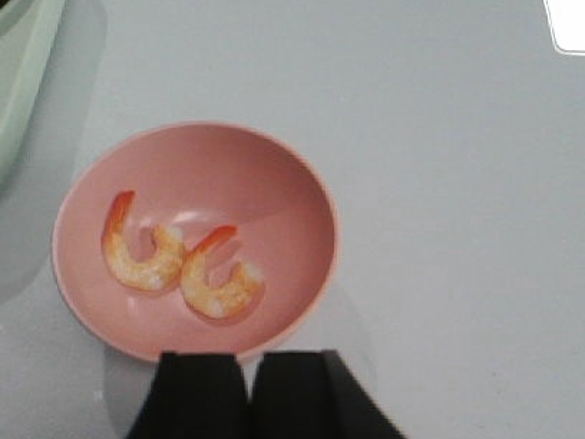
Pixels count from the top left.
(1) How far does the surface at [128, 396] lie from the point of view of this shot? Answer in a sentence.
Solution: The camera sees the surface at [128, 396] at a depth of 13.6 in.
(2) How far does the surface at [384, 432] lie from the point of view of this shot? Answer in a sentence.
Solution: The camera sees the surface at [384, 432] at a depth of 3.7 in.
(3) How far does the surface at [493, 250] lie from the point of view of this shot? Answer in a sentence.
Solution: The camera sees the surface at [493, 250] at a depth of 15.8 in.
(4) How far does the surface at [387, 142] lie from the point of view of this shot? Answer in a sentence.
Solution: The camera sees the surface at [387, 142] at a depth of 17.3 in.
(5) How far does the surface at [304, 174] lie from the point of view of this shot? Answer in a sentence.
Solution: The camera sees the surface at [304, 174] at a depth of 13.9 in.
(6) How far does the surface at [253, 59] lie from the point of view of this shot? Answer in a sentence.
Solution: The camera sees the surface at [253, 59] at a depth of 18.6 in.
